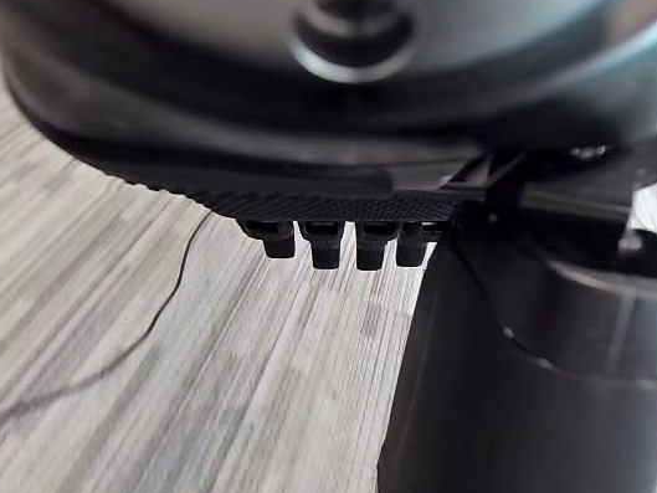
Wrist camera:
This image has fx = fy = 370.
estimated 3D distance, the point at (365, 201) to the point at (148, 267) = 82.4 cm
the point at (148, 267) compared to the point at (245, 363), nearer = the point at (245, 363)
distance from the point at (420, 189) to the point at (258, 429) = 66.4 cm
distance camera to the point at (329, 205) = 7.5 cm
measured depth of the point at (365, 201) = 7.0 cm
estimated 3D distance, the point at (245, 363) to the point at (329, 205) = 67.9 cm
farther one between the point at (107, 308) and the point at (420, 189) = the point at (107, 308)
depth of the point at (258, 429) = 62.4 cm
